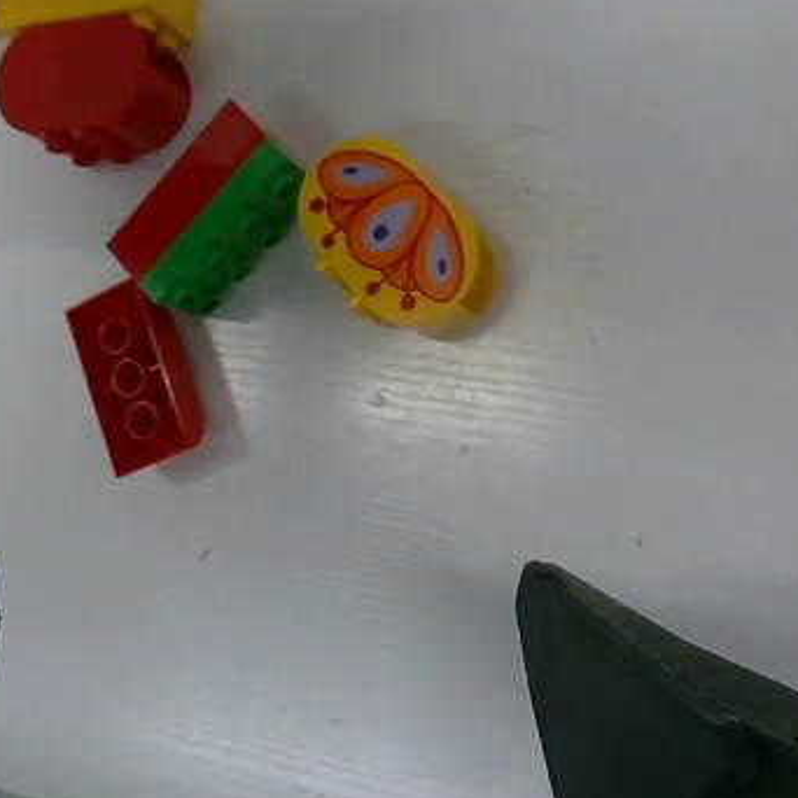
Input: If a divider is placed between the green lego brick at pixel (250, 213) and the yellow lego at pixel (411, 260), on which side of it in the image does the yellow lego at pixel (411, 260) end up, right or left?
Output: right
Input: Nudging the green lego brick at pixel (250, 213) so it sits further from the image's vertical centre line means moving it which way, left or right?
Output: left
